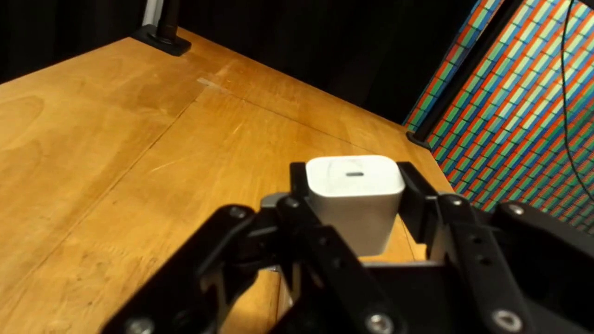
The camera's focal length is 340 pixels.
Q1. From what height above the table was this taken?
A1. The camera is at 0.209 metres.

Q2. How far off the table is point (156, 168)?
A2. Its height is 0.000 metres.

